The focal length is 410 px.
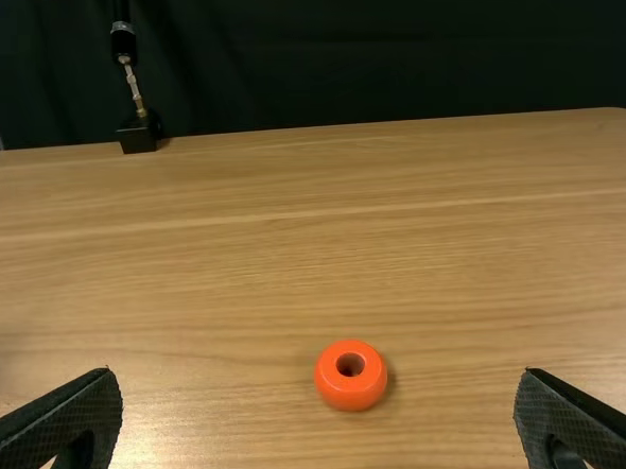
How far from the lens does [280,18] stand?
632mm

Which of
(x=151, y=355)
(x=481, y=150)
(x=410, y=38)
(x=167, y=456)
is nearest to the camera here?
(x=167, y=456)

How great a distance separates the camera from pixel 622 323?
27.9 centimetres

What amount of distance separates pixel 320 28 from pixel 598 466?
67.4cm

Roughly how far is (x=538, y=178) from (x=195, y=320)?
0.38 meters

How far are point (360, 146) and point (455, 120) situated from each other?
0.526 ft

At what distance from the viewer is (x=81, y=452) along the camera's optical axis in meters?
0.08

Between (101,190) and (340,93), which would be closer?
(101,190)

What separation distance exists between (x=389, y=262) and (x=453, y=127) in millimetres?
308

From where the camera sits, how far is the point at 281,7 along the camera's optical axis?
0.62 m

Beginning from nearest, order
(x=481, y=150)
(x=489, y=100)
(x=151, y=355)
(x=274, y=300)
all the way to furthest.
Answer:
(x=151, y=355), (x=274, y=300), (x=481, y=150), (x=489, y=100)

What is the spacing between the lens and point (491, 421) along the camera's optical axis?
229 millimetres

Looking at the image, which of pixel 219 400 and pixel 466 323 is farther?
pixel 466 323

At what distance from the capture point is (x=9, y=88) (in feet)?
2.29

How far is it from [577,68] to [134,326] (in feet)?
2.39

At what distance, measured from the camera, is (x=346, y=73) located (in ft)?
2.20

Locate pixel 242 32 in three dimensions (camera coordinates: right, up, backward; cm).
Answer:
(-11.0, 31.7, -64.7)

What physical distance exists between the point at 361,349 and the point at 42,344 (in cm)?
23.3

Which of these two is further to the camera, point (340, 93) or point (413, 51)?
point (340, 93)

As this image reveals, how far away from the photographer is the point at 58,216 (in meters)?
0.45

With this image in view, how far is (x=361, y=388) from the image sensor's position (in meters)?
0.23

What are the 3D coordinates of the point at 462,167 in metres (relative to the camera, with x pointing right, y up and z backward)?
(0.173, 0.078, -0.477)

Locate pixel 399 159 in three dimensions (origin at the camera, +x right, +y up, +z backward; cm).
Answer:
(10.5, 9.1, -50.0)
